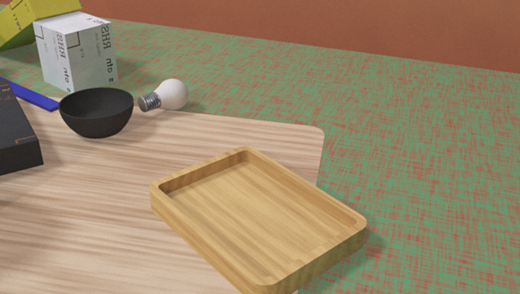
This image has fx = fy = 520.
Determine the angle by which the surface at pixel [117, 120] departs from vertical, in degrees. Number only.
13
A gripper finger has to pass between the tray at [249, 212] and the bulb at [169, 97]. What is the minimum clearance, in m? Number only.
0.093
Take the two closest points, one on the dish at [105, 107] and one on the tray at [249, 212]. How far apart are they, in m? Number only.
0.083
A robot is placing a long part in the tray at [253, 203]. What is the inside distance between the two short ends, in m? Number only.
0.102
